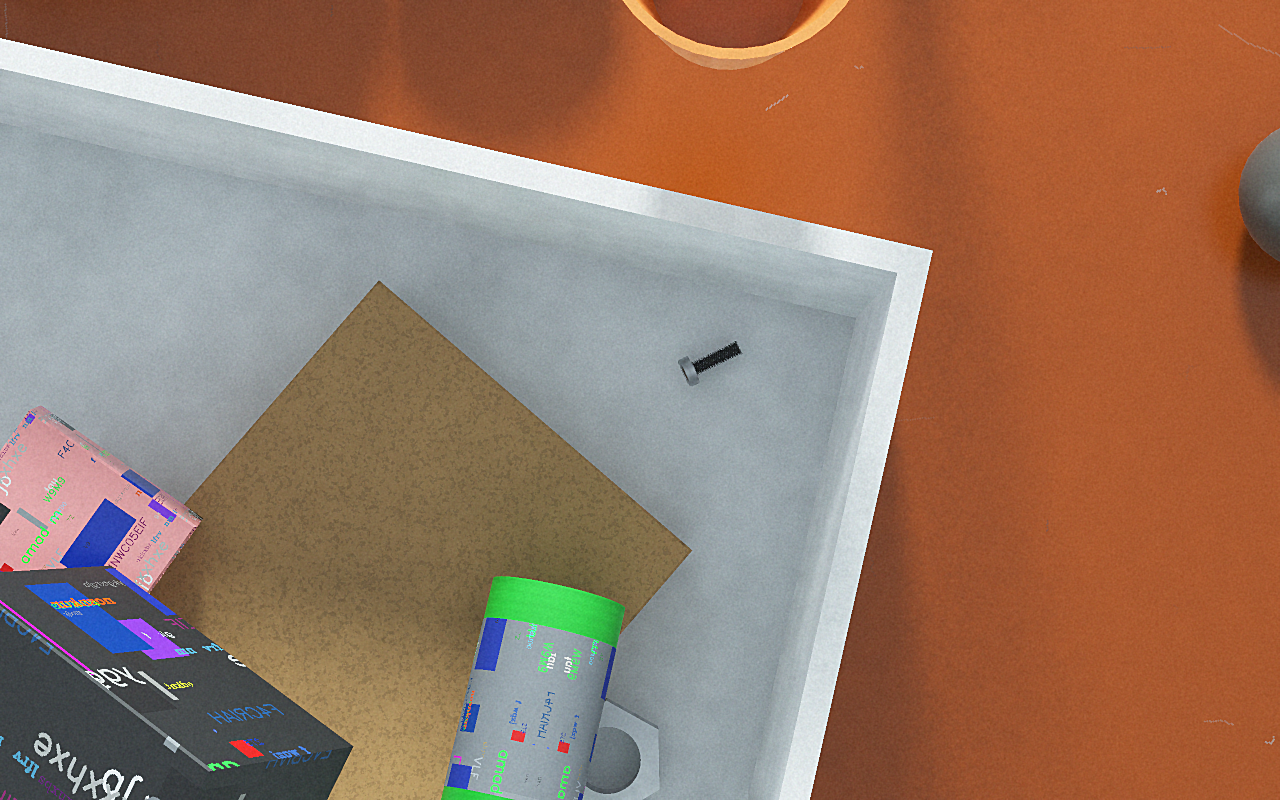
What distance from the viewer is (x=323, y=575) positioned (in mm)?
983

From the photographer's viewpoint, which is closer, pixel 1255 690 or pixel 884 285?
pixel 884 285

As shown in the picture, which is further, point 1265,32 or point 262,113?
point 1265,32

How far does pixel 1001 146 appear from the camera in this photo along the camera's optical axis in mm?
1039

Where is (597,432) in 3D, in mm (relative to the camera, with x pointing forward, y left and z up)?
(1030, 16, -12)

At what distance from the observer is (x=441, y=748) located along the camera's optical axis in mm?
979

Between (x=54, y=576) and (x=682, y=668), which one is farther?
(x=682, y=668)

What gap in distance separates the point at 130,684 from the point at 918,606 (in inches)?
12.60

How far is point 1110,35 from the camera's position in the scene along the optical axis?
41.00 inches

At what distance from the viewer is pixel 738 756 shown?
3.356 feet

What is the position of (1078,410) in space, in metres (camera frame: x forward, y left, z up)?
(1.033, -0.169, -0.004)

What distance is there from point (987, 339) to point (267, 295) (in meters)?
0.28

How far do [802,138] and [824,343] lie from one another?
80mm

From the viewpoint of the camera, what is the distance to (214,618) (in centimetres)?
98.2

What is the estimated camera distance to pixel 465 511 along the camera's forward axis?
3.228 feet

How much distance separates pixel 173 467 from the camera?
1029 mm

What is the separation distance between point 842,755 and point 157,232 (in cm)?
33.1
